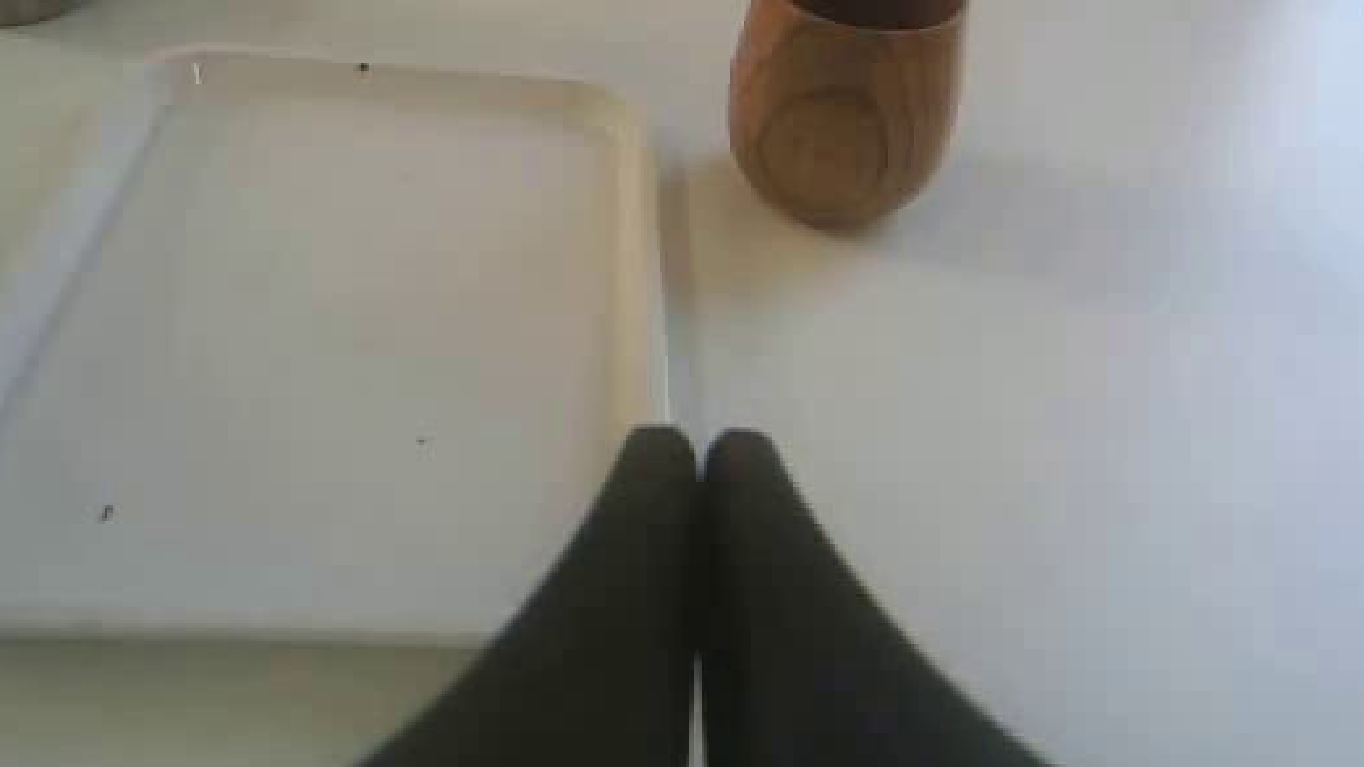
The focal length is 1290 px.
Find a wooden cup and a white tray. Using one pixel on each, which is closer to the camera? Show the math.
Wooden cup: pixel (849, 56), depth ~ 39.2 cm
White tray: pixel (312, 362), depth ~ 35.6 cm
Comparison: 35.6 < 39.2
Closer to the camera: white tray
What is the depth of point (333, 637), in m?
0.284
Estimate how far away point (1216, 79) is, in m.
0.557
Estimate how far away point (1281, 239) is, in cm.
45.7
